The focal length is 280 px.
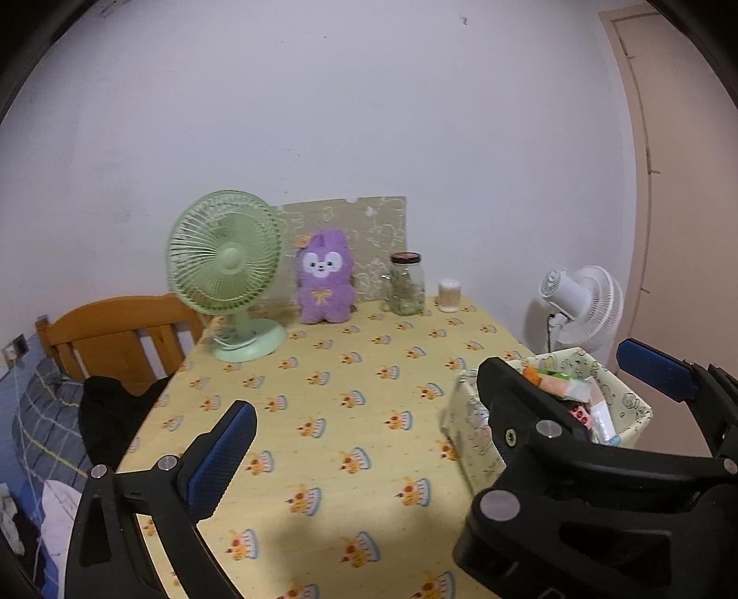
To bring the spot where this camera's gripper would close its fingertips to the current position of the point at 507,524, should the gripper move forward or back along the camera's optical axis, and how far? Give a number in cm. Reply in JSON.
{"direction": "back", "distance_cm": 9.3}

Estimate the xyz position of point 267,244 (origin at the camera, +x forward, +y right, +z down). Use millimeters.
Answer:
(467, -185, -137)

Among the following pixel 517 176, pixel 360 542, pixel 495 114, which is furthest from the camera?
pixel 517 176

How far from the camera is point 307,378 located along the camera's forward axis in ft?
1.550

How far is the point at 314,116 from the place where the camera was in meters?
0.566

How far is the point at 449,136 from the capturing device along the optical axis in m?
0.633

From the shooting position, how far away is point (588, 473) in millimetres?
40

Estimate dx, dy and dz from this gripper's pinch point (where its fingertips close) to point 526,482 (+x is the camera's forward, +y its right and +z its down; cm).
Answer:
(-8.3, 3.3, -0.1)

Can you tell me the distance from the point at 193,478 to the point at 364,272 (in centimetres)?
72.1

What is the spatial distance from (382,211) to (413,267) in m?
0.183

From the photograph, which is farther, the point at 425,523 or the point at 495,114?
the point at 495,114

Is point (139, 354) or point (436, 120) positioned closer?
point (436, 120)

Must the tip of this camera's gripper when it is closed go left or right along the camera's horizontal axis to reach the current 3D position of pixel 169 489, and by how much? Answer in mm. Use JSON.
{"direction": "left", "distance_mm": 57}

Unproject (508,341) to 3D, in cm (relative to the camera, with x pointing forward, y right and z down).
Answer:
(54.7, 28.4, 3.9)

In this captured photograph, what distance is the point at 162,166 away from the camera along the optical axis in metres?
0.528

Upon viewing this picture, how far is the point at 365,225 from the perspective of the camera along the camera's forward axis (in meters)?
0.709

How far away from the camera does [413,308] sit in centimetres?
69.0

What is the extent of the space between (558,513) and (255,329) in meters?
0.651

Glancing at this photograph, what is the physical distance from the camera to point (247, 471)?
0.293 meters

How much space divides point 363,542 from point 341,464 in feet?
0.353

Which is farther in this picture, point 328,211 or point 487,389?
point 328,211

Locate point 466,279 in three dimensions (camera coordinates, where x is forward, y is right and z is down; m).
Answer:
(0.814, 0.282, -0.127)

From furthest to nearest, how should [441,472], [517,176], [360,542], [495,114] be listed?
[517,176], [495,114], [441,472], [360,542]

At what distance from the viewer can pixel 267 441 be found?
342 mm

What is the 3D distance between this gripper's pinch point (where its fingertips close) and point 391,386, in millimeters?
324

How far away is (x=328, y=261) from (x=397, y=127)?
403mm

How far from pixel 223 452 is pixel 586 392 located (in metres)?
0.332
